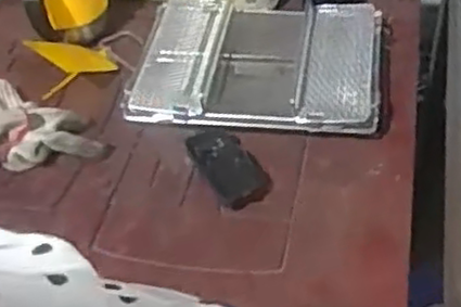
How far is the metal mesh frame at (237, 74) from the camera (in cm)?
95.9
